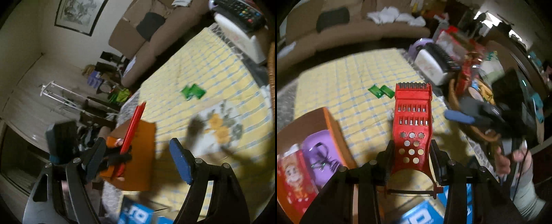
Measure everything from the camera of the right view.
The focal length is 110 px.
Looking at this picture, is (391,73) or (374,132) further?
(391,73)

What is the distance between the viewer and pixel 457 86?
38.7 cm

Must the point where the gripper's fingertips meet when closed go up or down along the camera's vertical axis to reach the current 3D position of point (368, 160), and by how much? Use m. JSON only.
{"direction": "down", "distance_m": 0.079}

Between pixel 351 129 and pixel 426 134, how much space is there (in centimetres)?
22.2

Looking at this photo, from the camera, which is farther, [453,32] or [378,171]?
[453,32]

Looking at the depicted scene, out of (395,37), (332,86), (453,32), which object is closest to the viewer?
(332,86)

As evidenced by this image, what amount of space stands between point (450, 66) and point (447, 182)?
376 mm

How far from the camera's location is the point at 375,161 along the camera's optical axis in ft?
0.26

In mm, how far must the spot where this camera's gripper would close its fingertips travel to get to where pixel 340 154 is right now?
124

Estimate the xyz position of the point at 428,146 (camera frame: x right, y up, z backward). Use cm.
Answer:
(1.8, -3.6, -11.7)

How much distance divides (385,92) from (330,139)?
0.22m

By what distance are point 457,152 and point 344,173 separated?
33.6cm

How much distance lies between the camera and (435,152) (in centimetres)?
9.5

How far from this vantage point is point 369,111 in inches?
11.56

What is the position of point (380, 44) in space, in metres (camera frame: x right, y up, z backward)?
(-0.300, 0.666, -0.810)

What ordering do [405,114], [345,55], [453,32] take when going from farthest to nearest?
1. [345,55]
2. [453,32]
3. [405,114]

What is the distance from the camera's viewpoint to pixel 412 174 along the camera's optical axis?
24.4 cm

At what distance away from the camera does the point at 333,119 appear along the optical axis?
20.3cm

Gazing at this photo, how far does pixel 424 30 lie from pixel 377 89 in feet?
3.55

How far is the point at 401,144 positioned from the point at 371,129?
0.593ft

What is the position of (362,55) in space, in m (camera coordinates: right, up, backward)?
(-0.239, 0.283, -0.407)

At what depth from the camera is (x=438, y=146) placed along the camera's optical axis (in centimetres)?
30.7

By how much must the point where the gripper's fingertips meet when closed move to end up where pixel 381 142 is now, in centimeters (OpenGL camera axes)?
(-8.1, -3.8, -13.3)

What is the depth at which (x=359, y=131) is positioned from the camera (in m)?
0.26

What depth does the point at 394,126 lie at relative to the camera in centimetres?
12.4

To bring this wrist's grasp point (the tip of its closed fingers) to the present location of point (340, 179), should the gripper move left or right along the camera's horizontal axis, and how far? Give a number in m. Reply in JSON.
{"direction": "left", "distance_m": 0.052}
